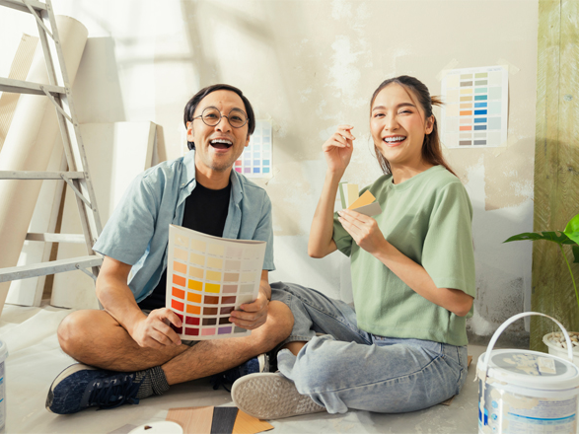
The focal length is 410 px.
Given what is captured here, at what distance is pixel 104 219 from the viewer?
2.38 metres

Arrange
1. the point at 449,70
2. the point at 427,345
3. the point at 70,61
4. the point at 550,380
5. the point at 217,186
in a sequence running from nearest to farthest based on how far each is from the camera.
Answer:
the point at 550,380 < the point at 427,345 < the point at 217,186 < the point at 449,70 < the point at 70,61

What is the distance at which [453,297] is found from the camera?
1.18 meters

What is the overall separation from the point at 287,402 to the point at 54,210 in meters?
1.95

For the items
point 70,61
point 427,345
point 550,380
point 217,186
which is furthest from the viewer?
point 70,61

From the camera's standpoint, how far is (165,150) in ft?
7.72

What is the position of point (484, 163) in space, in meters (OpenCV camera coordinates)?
(0.88, -0.24, 1.83)

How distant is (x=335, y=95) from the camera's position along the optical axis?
2.05m

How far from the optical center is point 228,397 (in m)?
1.38

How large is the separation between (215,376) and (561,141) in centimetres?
165

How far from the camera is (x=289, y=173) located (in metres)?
2.15

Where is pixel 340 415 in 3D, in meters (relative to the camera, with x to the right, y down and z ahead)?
(0.16, 0.61, 1.26)

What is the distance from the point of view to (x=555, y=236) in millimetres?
1448

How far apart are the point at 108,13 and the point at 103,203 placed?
43.8 inches

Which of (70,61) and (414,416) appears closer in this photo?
(414,416)

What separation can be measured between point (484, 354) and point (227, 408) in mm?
778

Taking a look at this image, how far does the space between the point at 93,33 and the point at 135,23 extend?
0.30 meters

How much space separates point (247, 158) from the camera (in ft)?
7.26

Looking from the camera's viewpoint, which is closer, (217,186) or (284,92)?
(217,186)

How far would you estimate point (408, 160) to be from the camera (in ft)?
4.67

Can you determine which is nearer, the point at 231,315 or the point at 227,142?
the point at 231,315

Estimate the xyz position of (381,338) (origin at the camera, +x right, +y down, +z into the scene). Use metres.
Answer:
(0.31, 0.41, 1.38)

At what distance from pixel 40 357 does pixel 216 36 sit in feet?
5.77
